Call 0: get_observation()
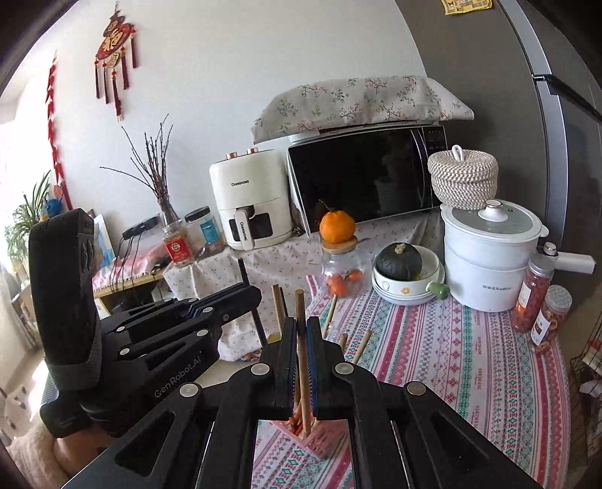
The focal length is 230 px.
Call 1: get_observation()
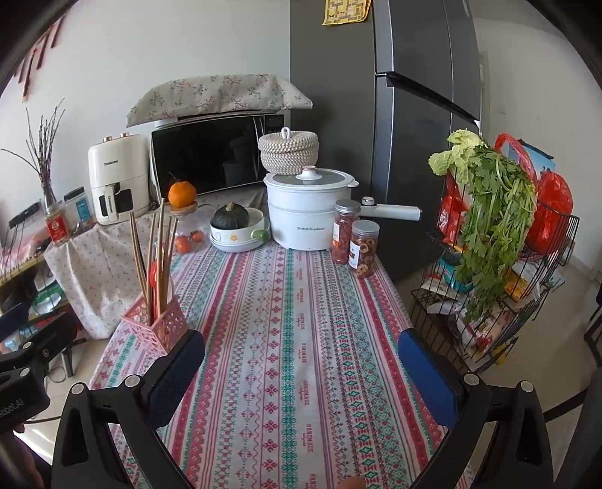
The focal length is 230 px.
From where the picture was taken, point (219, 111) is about 56cm away.
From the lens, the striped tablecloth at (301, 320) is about 41cm away.
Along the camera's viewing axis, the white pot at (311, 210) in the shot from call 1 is 52cm out.
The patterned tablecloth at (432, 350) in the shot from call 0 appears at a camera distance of 35cm.
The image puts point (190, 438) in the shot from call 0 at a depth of 5cm.
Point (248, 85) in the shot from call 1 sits 55cm from the camera.
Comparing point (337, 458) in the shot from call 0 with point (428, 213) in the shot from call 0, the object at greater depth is point (428, 213) in the shot from call 0.
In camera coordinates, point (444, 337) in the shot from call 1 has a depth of 48cm.
